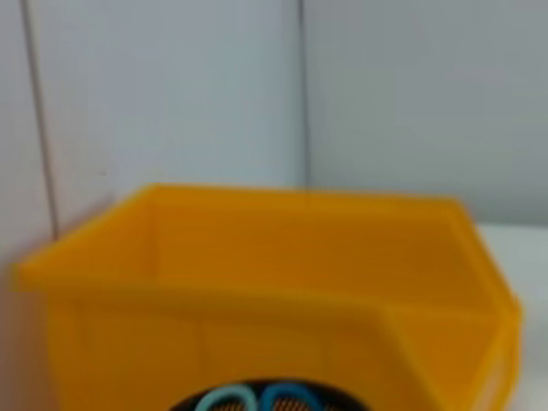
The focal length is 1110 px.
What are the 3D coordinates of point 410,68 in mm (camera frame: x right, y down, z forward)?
(111, -112, 919)

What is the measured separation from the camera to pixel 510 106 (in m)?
0.898

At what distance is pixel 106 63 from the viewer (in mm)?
641

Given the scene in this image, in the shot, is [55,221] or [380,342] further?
[55,221]

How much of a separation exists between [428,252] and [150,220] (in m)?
0.161

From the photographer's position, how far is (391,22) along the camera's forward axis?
912 millimetres

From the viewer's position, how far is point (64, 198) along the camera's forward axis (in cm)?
60.8

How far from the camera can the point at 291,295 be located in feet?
1.555

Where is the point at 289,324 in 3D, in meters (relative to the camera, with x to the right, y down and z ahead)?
(0.007, 0.052, 0.479)

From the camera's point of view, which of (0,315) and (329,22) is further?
(329,22)

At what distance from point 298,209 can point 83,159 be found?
0.407 feet

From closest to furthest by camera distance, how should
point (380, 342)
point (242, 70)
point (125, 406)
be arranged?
point (380, 342) < point (125, 406) < point (242, 70)

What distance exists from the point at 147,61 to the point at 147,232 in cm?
11.7

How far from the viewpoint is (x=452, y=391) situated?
0.595 meters

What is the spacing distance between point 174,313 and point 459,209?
0.548ft

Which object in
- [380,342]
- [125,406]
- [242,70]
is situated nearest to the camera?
[380,342]

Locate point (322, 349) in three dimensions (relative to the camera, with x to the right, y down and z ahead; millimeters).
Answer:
(21, 63, 478)

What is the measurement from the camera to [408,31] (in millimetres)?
909

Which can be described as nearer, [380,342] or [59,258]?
[380,342]

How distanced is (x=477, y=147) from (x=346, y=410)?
53.2 cm

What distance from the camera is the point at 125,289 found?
50.6 centimetres

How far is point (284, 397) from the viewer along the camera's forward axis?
43.2cm

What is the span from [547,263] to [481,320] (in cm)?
23.9
